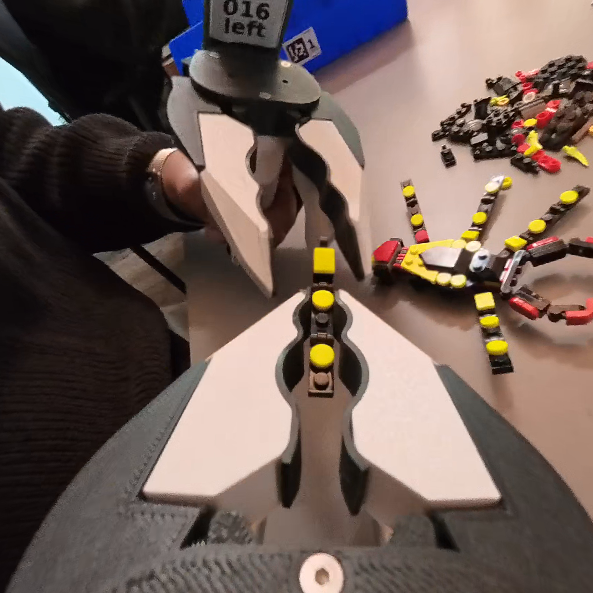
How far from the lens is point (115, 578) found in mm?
52

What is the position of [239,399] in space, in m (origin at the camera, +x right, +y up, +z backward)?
(-0.013, -0.024, -0.083)

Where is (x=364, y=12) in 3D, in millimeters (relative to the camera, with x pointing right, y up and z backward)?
(82, 327, -454)

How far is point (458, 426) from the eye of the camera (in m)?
0.07

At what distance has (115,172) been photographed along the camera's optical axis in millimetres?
330

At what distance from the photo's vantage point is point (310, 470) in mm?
188

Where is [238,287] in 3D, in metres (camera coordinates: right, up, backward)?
(-0.046, 0.004, -0.309)

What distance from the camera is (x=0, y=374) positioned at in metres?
0.22

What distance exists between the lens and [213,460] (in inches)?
2.71

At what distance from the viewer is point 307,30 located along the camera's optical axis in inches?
18.13

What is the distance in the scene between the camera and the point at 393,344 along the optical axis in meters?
0.10

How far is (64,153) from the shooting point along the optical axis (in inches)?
13.16

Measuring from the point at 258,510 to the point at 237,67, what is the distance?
22.2 centimetres

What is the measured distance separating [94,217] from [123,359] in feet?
0.49
